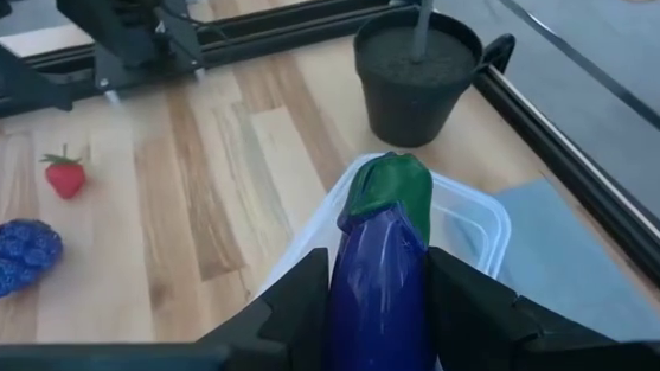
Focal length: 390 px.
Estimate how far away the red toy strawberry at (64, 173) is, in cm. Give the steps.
Actual size: about 4.1 cm
Opposite edges: (56, 156), (75, 195)
Size in the image = sqrt((75 - 56)^2 + (195 - 156)^2) = 43 px
Distance = focal length * actual size / size in the image = 390 * 4.1 / 43 = 37.2 cm
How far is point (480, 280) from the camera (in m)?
0.082
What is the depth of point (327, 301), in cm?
9.3
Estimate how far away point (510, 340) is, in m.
0.060
